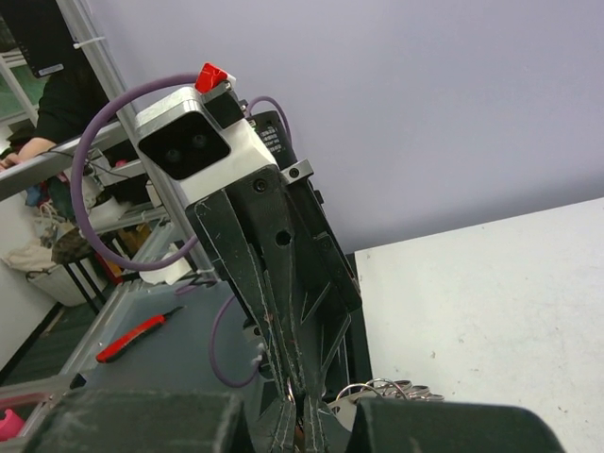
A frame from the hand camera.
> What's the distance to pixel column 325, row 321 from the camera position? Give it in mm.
About 191mm.
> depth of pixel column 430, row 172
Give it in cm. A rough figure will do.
About 74cm.
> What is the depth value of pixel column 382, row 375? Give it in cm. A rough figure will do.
About 53cm.
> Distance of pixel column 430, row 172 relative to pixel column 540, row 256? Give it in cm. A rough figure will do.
About 25cm.
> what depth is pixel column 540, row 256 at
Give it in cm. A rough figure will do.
About 63cm.
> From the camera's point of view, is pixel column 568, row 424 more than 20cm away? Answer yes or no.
Yes.
